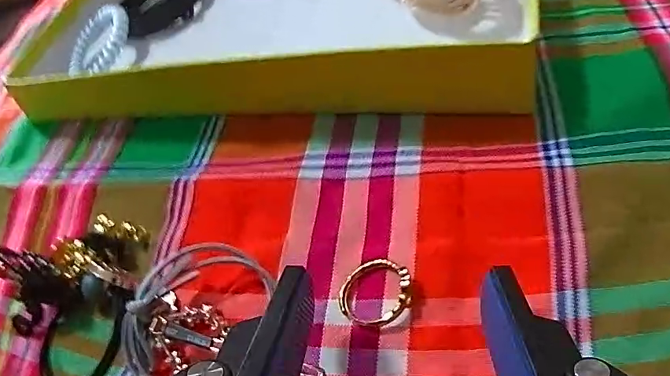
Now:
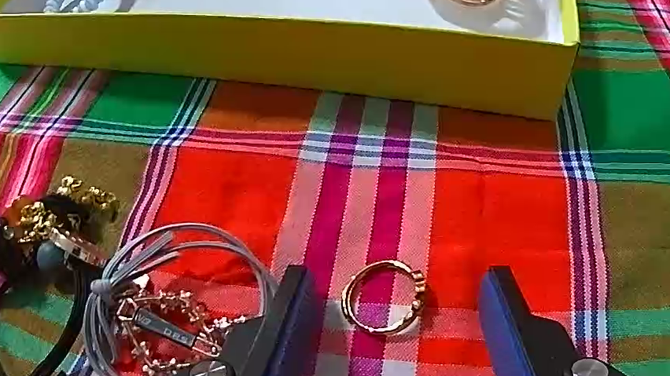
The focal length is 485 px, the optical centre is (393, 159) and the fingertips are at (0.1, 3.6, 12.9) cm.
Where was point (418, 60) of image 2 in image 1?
[398, 75]
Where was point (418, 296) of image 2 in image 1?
[405, 289]
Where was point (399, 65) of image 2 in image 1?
[382, 82]
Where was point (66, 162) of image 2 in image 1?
[101, 205]
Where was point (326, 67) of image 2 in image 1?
[319, 93]
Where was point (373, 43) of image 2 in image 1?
[357, 66]
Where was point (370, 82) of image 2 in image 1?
[358, 100]
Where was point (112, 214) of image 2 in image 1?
[144, 245]
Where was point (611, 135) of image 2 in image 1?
[590, 119]
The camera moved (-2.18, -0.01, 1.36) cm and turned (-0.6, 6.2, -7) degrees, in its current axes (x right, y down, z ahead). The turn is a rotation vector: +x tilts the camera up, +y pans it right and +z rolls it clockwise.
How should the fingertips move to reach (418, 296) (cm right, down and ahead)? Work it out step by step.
Match in image 1: (405, 289)
Lens distortion: small
With the camera's turn undone = (405, 289) rotated by (0.6, -6.2, 7) degrees = (337, 281)
Parallax in x = 337 - 418 = -81 px
Pixels from centre = 337 - 393 = -56 px
Depth = (focal length * move right - pixels from centre * move ahead) / parallax = (485 * (-2.18) - (-56) * 1.36) / (-81) = (-1057.3 - (-76.16)) / (-81) = -981.14 / (-81) = 12.1 cm
Right of the camera = (x - centre x) * depth / focal length = (418 - 393) * 12.1 / 485 = 0.6 cm
Down from the camera = (y - centre y) * depth / focal length = (296 - 159) * 12.1 / 485 = 3.4 cm
From the fingertips = (right, down, depth) - fingertips = (0.6, 3.4, 12.1) - (0.1, 3.6, 12.9) = (0.5, -0.2, -0.8) cm
Would the fingertips close on that exact spot? yes
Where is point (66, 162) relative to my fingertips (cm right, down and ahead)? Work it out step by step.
Match in image 1: (101, 205)
Lens distortion: too large to triangulate
Estimated depth ~ 14.8 cm
Right of the camera ~ -12.0 cm
Down from the camera ~ 0.1 cm
From the fingertips = (right, down, depth) - fingertips = (-12.0, 0.1, 14.8) - (0.1, 3.6, 12.9) = (-12.1, -3.5, 1.9) cm
Would the fingertips close on that exact spot? no
